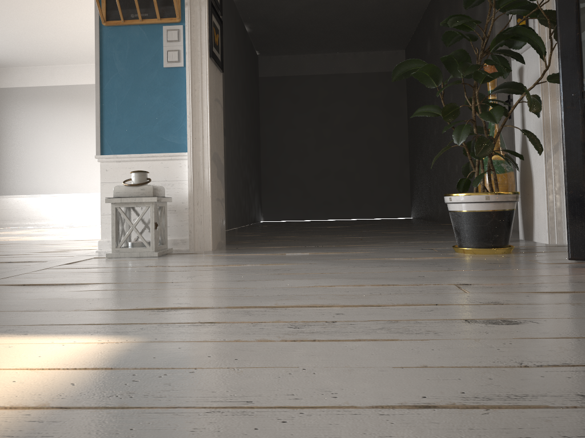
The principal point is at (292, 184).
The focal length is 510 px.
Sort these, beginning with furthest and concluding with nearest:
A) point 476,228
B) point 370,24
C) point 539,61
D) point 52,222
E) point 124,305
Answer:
1. point 52,222
2. point 370,24
3. point 539,61
4. point 476,228
5. point 124,305

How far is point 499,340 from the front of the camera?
909 millimetres

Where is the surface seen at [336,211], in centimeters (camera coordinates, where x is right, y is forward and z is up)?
(79, 898, -48)

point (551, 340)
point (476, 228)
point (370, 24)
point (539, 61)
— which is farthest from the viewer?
point (370, 24)

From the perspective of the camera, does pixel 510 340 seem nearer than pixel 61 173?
Yes

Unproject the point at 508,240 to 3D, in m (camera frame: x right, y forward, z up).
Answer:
(1.04, 2.45, -0.27)

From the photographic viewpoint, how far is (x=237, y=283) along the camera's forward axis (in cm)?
167

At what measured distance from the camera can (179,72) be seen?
310cm

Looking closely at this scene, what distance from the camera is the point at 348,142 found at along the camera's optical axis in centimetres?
902

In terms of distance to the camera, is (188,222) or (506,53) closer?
(506,53)

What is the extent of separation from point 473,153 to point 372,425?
2133 mm

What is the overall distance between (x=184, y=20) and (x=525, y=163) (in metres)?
2.30

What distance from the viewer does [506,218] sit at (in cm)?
241

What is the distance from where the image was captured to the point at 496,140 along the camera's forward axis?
8.25ft

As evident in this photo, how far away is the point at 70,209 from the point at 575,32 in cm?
901

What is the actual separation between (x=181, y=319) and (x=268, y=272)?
2.63 ft

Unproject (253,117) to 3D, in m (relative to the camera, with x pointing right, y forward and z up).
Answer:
(-0.64, 8.28, 1.10)

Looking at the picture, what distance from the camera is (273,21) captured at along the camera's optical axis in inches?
294

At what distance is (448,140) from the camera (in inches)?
240

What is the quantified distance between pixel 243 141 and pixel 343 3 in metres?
2.33

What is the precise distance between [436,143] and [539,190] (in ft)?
12.5

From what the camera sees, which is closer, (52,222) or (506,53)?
(506,53)

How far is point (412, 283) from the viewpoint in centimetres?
157
